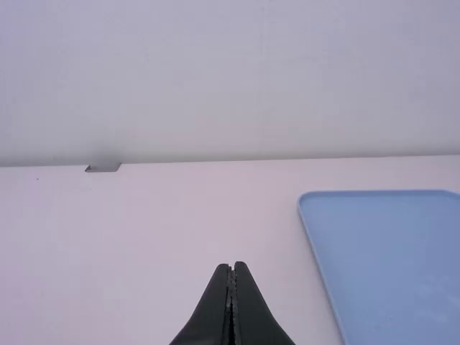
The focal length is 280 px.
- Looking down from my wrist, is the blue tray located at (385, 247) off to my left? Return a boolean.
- false
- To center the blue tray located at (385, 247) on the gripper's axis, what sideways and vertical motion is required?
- Shift 0.198 metres to the right and 0.168 metres down.
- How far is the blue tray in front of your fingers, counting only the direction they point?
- It's 0.215 metres.
